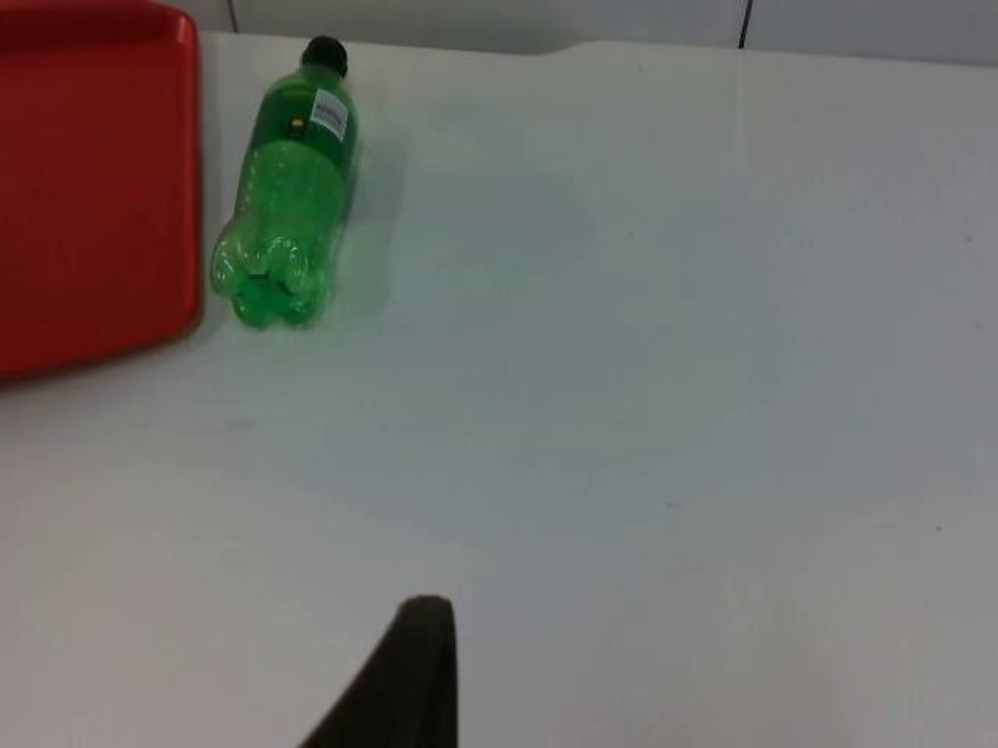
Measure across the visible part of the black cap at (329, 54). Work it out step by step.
True size ~ 2.6 cm
Edges: (307, 48), (346, 60)
Size in the image = sqrt((346 - 307)**2 + (60 - 48)**2) = 41 px
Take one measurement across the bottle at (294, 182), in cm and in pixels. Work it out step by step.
True size ~ 5.9 cm
Edges: (243, 171), (348, 194)
Size in the image = sqrt((348 - 243)**2 + (194 - 171)**2) = 107 px
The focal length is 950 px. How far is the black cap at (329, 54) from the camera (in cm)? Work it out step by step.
Distance from the camera = focal length * true size / size in the image = 950 * 2.6 / 41 = 60.2 cm
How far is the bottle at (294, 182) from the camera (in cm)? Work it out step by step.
Distance from the camera = focal length * true size / size in the image = 950 * 5.9 / 107 = 52.4 cm
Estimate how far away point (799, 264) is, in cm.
55.2
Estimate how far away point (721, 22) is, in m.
0.69
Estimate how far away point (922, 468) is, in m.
0.46
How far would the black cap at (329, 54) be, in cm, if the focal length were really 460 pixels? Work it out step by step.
Distance from the camera = focal length * true size / size in the image = 460 * 2.6 / 41 = 29.2 cm
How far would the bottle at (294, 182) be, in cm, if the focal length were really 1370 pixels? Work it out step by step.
Distance from the camera = focal length * true size / size in the image = 1370 * 5.9 / 107 = 75.5 cm
